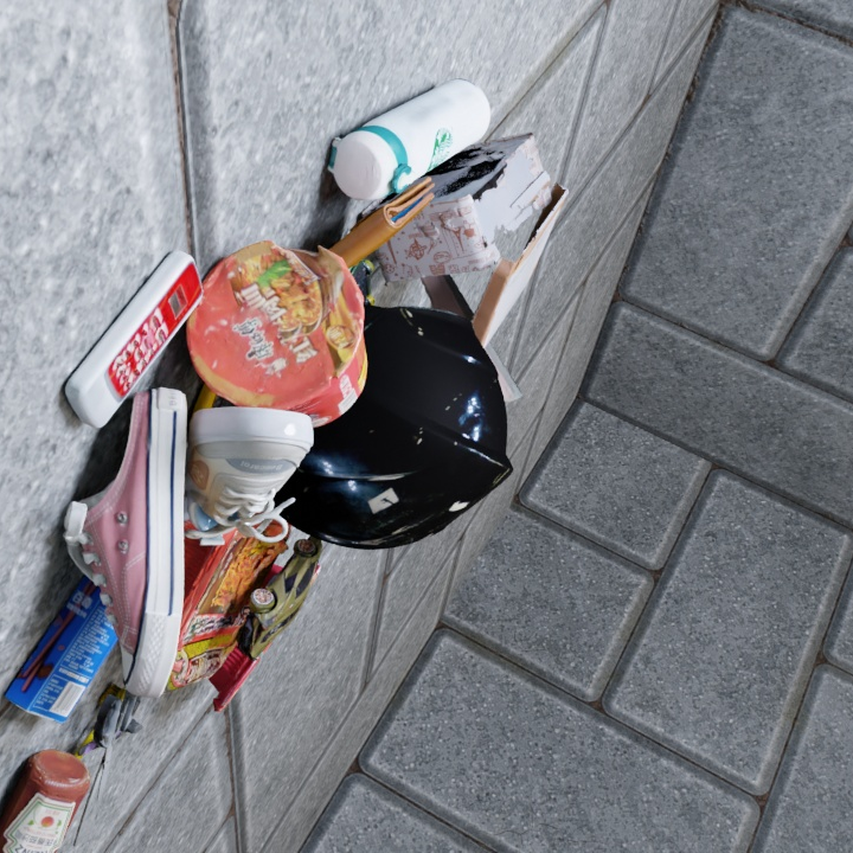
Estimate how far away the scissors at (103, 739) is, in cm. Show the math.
Edge pixels: (139, 698), (71, 846)
True size across the view ≈ 15.5 cm
Apparent size = √((139 − 71)² + (846 − 698)²) = 163 px
Focal length ≈ 1090 px
Distance from the camera = focal length × true size ÷ apparent size = 1090 × 15.5 ÷ 163 = 103.7 cm
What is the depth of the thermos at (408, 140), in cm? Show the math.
Edge pixels: (335, 183), (487, 99)
True size across the view ≈ 16.0 cm
Apparent size = √((487 − 335)² + (183 − 99)²) = 174 px
Distance from the camera = focal length × true size ÷ apparent size = 1090 × 16.0 ÷ 174 = 100.2 cm
